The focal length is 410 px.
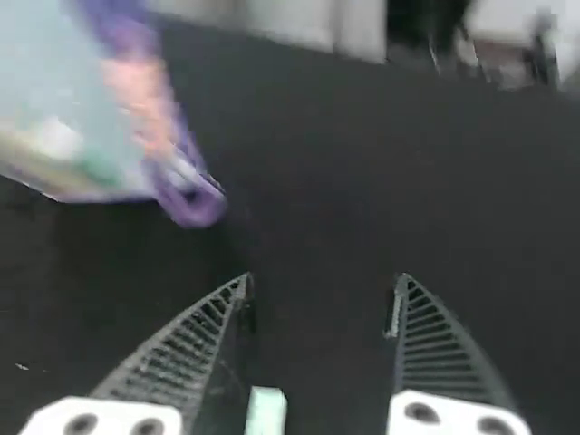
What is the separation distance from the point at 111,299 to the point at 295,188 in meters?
0.145

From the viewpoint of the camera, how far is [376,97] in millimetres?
351

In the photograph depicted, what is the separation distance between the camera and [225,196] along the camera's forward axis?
300 millimetres

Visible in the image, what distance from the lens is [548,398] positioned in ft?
0.756

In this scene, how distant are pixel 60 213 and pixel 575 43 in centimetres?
157.9

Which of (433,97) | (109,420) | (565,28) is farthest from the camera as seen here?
(565,28)

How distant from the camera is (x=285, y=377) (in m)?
0.237

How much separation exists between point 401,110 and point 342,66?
0.070 m

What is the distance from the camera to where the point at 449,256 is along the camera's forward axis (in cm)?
27.5

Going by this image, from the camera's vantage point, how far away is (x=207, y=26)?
40.2 centimetres

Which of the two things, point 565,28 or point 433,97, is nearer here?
point 433,97

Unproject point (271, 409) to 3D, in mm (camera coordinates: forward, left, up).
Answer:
(228, 8, -108)

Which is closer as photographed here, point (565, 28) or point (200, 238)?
point (200, 238)

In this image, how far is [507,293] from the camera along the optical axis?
0.861 ft

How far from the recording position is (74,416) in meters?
0.071

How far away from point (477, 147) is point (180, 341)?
0.299 metres

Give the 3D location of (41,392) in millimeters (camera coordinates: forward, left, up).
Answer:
(232, 138, -102)
